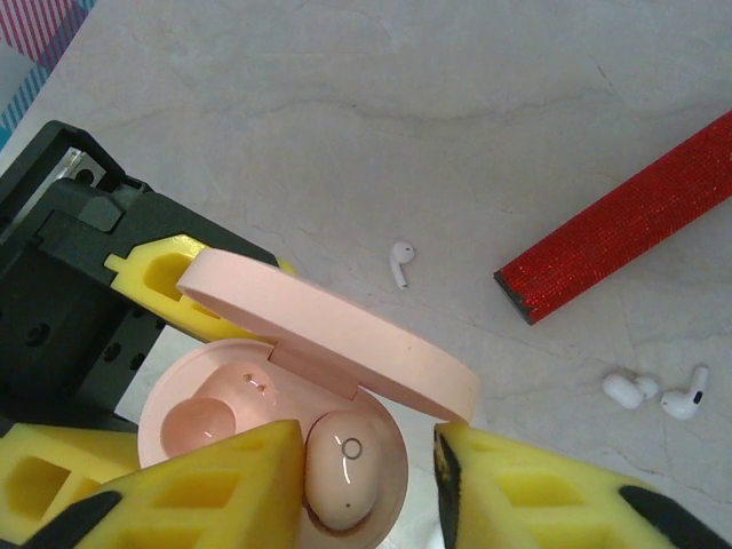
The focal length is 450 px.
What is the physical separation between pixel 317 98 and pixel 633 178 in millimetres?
244

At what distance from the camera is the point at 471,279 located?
304mm

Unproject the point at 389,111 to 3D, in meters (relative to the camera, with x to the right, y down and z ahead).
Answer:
(0.023, -0.129, 0.351)

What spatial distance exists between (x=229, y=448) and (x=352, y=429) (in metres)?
0.026

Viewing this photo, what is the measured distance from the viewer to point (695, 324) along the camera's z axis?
25.8 cm

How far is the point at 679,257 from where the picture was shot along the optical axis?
268 millimetres

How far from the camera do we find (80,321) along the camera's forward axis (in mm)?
122

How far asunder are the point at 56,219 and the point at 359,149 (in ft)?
0.897

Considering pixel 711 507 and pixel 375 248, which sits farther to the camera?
pixel 375 248

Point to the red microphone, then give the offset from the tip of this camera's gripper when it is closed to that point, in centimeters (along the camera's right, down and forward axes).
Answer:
(618, 235), offset (14.1, -5.8, 15.5)

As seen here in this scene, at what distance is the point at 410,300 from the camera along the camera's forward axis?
315 mm

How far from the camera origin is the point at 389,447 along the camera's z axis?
0.323ft

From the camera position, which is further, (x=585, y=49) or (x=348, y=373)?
(x=585, y=49)

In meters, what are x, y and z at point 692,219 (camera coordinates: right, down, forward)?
(0.184, -0.032, 0.247)

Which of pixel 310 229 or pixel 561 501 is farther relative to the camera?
pixel 310 229

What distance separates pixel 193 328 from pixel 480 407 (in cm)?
22.8

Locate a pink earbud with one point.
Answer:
(343, 463)

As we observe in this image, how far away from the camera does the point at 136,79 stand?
1.472 ft

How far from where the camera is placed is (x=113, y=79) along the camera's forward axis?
46.0 cm

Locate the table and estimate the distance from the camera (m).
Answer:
[343, 103], 0.365 m
